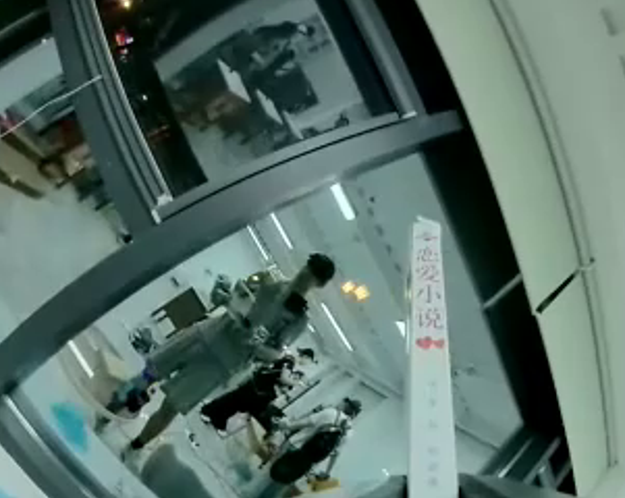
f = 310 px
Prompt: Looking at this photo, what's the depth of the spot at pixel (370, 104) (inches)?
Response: The spot at pixel (370, 104) sits about 37.0 in away.

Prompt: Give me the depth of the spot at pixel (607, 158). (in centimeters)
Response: Its depth is about 87.5 cm.

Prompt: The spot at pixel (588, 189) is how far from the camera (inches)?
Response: Depth: 39.0 in.

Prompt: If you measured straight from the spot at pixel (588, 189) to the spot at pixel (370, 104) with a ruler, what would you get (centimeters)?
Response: Straight line: 96.9 cm.

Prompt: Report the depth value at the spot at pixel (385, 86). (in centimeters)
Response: I'd estimate 93.4 cm.

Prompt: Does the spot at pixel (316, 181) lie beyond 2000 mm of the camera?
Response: No

